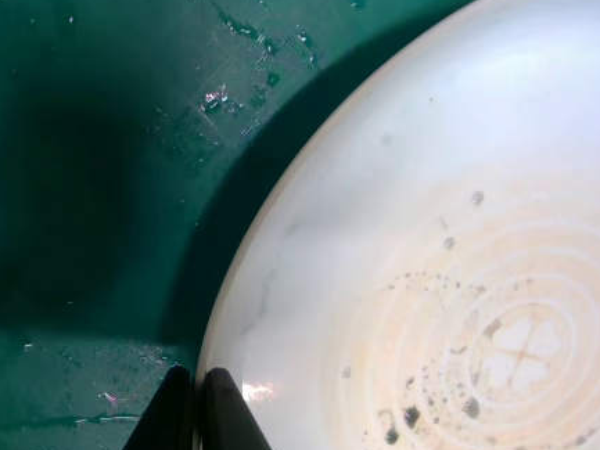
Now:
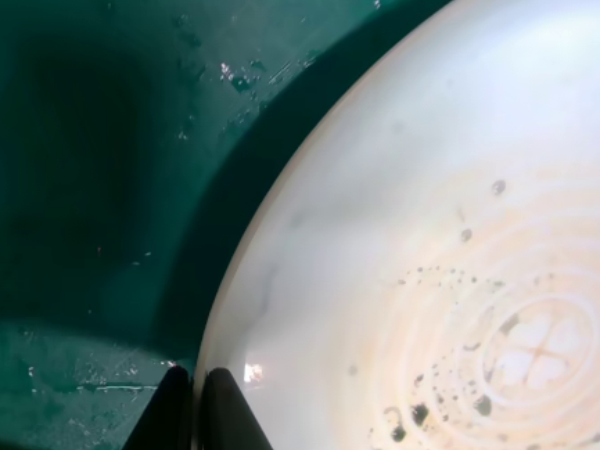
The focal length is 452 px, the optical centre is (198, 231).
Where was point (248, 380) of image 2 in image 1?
hidden
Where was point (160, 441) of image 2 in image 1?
on the gripper
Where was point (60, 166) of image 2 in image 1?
out of view
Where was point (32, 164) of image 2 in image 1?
out of view
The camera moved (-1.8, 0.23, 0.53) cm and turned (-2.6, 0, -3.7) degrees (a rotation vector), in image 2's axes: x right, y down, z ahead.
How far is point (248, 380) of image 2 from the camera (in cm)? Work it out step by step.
In image 1: hidden, so can't triangulate
Depth ~ 11.3 cm
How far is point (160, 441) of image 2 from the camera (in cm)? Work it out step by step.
In image 1: it moves with the camera, so can't triangulate
Depth ~ 6.3 cm
